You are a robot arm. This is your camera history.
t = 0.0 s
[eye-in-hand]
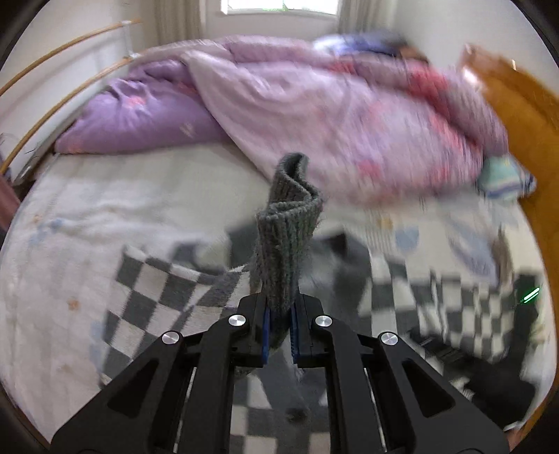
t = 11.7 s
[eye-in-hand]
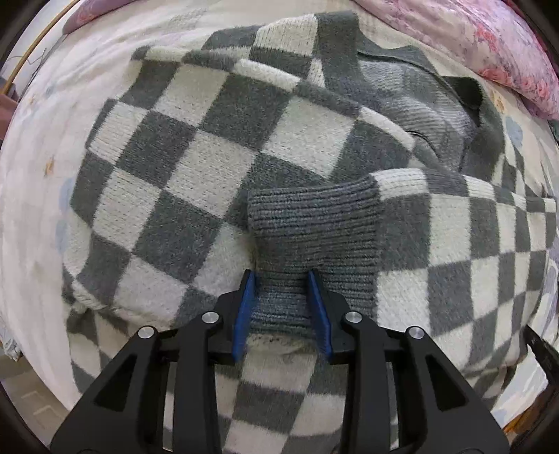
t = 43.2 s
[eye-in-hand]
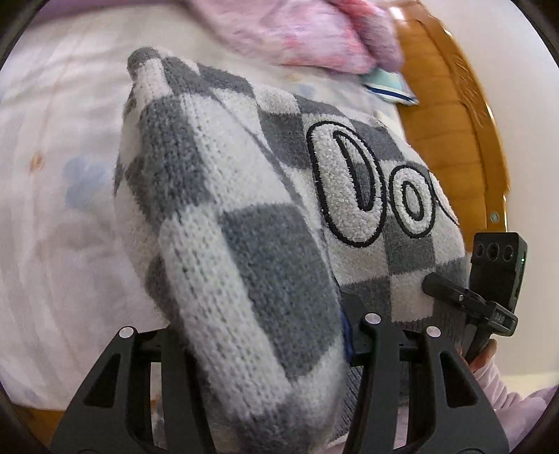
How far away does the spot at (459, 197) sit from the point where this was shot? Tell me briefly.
84.1cm.
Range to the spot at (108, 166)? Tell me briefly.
Somewhere near 26.7cm.
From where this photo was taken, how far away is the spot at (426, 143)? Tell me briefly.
About 92.3cm from the camera.
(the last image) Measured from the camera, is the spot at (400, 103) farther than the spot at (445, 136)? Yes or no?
yes
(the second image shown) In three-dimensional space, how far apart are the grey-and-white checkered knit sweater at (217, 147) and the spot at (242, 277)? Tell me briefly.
Estimated: 7.9cm.
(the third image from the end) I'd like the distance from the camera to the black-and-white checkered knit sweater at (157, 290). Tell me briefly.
It's 26.7cm away.
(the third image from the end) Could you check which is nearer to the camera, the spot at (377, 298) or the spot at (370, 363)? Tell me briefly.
The spot at (370, 363) sits closer.
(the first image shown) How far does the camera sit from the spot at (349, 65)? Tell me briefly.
Around 48.6cm.
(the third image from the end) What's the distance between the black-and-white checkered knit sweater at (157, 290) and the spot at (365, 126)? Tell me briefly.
Close to 48.7cm.
